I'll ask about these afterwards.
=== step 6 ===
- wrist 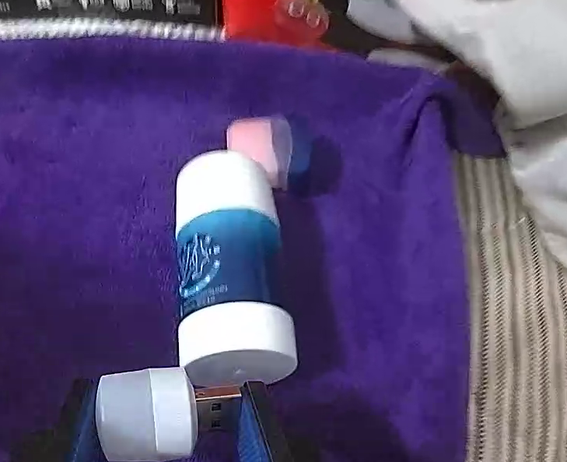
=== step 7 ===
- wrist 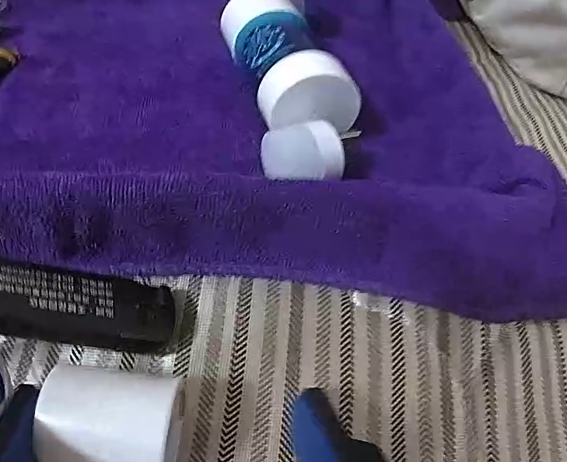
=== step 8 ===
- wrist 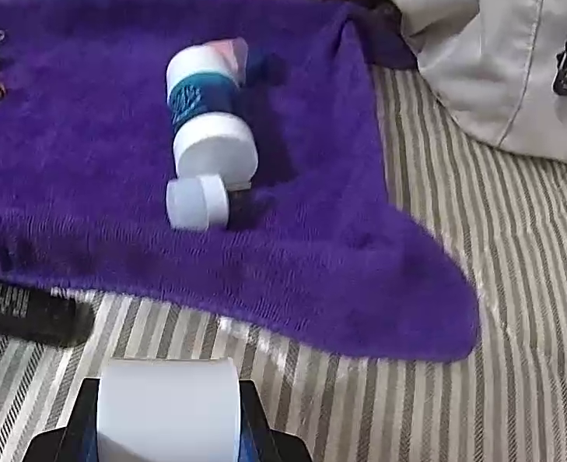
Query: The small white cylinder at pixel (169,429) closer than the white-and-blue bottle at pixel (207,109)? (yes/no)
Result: yes
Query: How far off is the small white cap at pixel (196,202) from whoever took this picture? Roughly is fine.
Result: 187 mm
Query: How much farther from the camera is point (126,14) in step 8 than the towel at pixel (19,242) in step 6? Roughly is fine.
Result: 111 mm
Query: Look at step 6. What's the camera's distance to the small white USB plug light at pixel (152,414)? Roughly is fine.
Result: 99 mm
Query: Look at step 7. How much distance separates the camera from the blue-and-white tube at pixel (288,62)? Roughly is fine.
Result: 161 mm
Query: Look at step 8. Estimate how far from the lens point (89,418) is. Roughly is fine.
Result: 90 mm
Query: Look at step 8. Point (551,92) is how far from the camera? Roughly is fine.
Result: 224 mm
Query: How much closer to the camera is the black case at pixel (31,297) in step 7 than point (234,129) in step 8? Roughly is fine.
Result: 89 mm
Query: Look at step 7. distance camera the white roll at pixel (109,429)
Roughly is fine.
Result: 90 mm
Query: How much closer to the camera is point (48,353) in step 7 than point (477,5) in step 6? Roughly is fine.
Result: 33 mm
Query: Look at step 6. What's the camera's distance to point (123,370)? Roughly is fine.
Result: 151 mm
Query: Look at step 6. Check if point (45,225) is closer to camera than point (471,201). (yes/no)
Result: yes
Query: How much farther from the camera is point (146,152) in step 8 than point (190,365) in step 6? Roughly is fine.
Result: 98 mm
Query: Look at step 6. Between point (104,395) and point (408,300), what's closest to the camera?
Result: point (104,395)
